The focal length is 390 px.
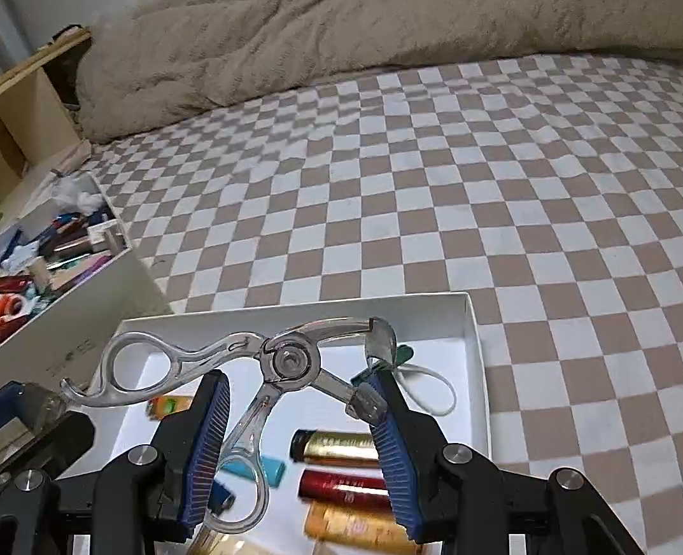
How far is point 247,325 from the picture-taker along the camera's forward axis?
0.315 m

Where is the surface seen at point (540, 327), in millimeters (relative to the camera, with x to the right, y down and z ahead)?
(161, 39, 285)

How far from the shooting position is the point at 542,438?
0.226 metres

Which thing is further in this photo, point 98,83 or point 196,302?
point 98,83

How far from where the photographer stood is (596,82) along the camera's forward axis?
52.4 cm

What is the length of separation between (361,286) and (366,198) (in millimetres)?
130

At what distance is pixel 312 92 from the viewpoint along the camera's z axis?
0.712 m

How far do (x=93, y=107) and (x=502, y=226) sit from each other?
933 millimetres

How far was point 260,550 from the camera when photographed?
0.190 m

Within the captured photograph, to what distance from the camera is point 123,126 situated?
76.5 centimetres

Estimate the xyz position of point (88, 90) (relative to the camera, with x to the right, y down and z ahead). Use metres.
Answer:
(-0.617, -0.474, 0.749)

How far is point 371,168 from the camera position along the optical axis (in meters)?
0.480

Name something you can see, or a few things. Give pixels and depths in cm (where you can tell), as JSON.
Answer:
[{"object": "tray", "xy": [476, 351], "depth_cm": 24.3}, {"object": "clear plastic eyelash curler", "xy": [293, 361]}]

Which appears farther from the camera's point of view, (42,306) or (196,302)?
(196,302)

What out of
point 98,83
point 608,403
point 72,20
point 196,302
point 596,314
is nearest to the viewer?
point 608,403

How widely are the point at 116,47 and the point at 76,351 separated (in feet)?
2.559

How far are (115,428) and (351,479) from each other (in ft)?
0.740

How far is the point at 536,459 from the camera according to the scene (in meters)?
0.217
